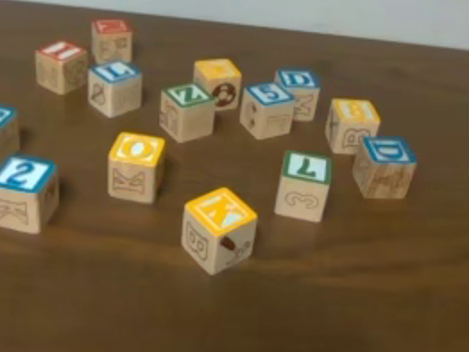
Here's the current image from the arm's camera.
1. How much jaw opening does the big red-framed cube located at (59,59) require? Reply in plain English.
My estimate is 39 mm.
2. If I'm looking through this camera, how far away is the wooden cube located at (24,183)? Reply in plain English.
320 mm, roughly.
